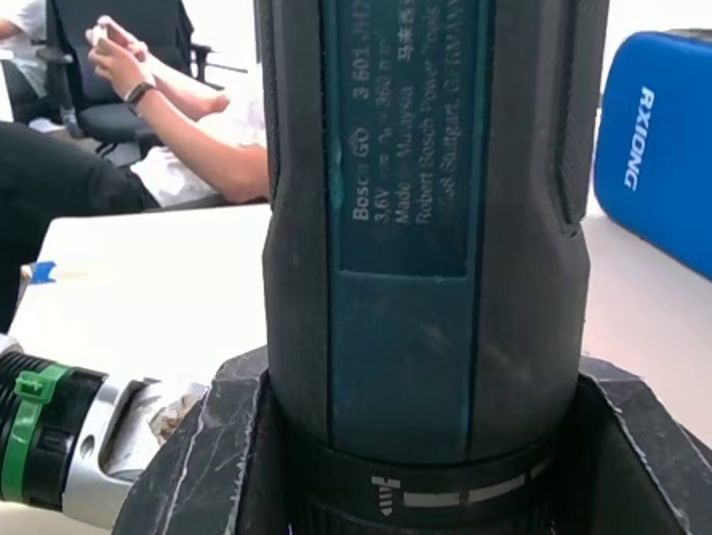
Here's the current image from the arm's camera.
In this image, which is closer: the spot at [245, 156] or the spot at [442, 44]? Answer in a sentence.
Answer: In this photo, of the spot at [245, 156] and the spot at [442, 44], the one closer to the camera is the spot at [442, 44].
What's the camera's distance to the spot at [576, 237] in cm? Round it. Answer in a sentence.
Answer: The image puts the spot at [576, 237] at a depth of 6 centimetres.
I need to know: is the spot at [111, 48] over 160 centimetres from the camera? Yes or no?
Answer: No.
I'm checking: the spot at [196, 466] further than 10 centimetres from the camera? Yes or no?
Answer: No.
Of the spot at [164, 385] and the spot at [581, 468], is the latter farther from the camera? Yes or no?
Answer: No.
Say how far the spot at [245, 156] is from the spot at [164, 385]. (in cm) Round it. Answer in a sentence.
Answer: As the crow flies, the spot at [245, 156] to the spot at [164, 385] is 97 centimetres.
